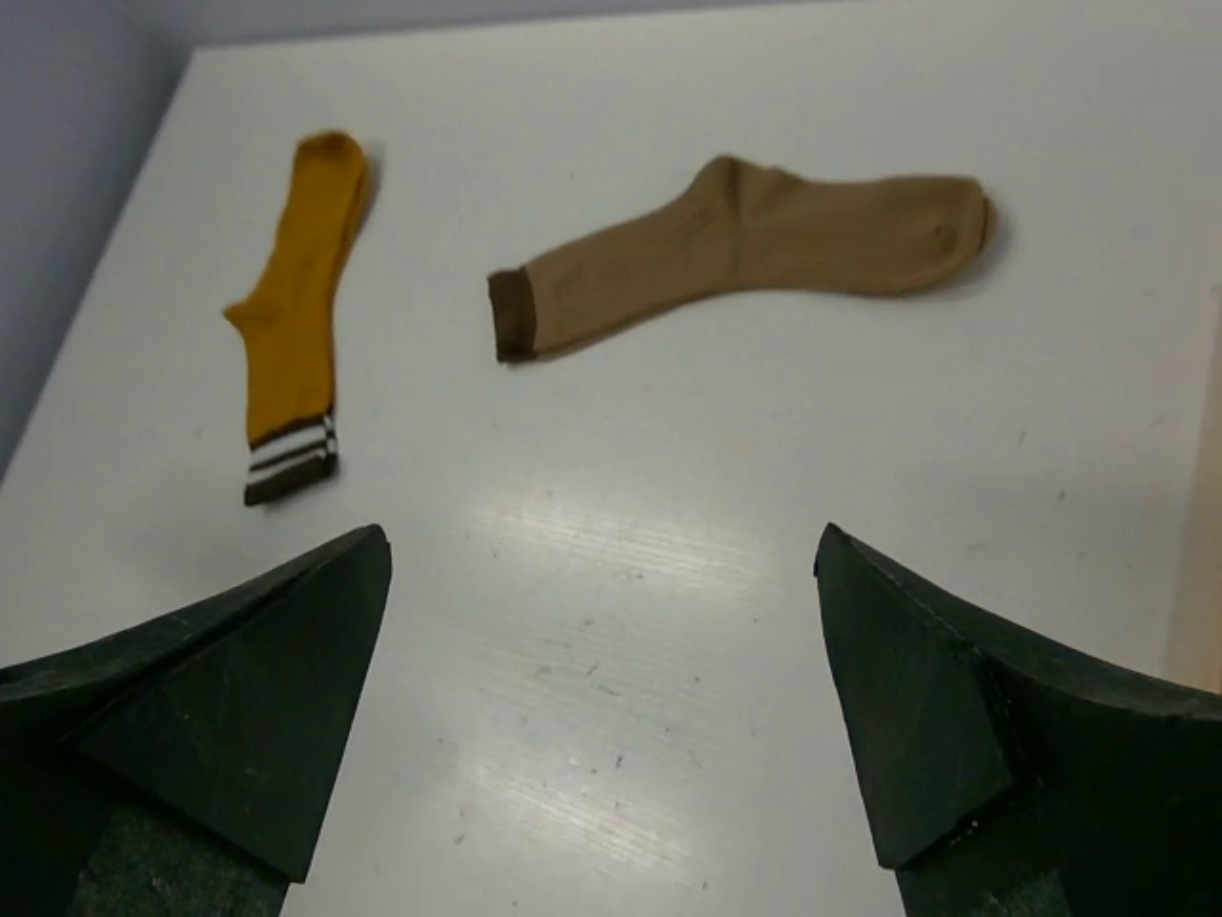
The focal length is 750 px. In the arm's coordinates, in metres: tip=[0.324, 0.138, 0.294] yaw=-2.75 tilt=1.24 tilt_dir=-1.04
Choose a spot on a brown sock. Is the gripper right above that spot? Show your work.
Brown sock: at (764, 239)
Going straight down, the gripper lands at: (813, 656)
Error right in the picture ≈ -0.010 m
Error up in the picture ≈ 0.252 m
Picture right, in the arm's axes = (cos(yaw), sin(yaw)) = (cos(-2.75), sin(-2.75)) = (-0.924, -0.382)
Picture up, in the arm's axes = (-sin(yaw), cos(yaw)) = (0.382, -0.924)
Move = error right × picture right + error up × picture up = -0.010 × (-0.924, -0.382) + 0.252 × (0.382, -0.924) = (0.106, -0.229) m
Target = tip + move = (0.324, 0.138) + (0.106, -0.229) = (0.430, -0.091) m
Length of the move = √(0.106² + (-0.229)²) = 0.252 m
Lined up (within 0.02 m)? 0.252 ≥ 0.02, so no
